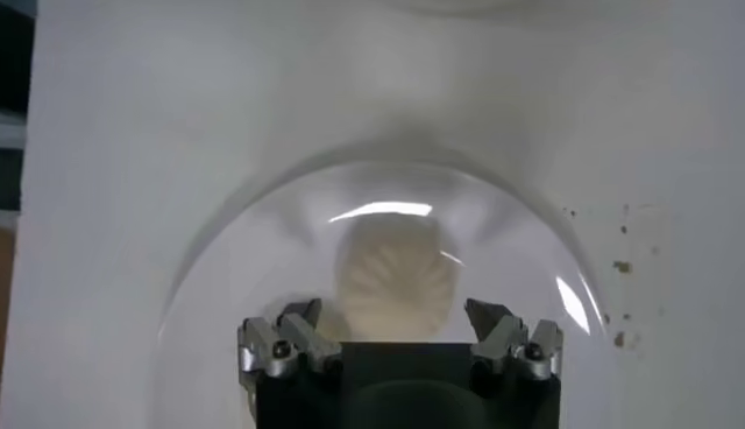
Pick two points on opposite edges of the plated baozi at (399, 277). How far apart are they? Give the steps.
True size ~ 8.9 cm
Edges: (335, 277), (456, 277)
Apparent size = 456 - 335 = 121 px
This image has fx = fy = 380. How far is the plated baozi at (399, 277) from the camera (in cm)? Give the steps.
Depth = focal length * true size / apparent size = 380 * 8.9 / 121 = 28.0 cm
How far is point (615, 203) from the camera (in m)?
0.298
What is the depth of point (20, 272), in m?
0.264
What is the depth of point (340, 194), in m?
0.265
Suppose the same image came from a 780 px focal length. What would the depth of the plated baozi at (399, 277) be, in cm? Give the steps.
Depth = focal length * true size / apparent size = 780 * 8.9 / 121 = 57.4 cm
